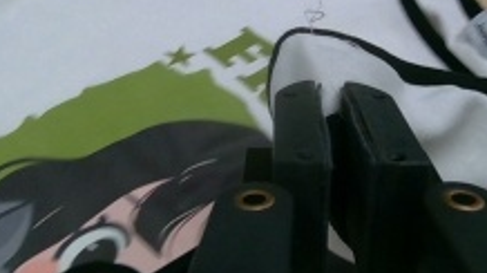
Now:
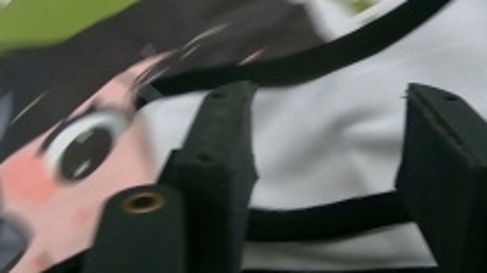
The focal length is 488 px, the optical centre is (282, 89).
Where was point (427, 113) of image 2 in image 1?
on the gripper
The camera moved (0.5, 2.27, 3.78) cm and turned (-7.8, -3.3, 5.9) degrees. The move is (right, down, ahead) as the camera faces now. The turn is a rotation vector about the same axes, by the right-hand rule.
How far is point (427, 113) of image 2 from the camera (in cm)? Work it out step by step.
Same point in image 1: it moves with the camera, so can't triangulate
Depth by eye: about 8.7 cm
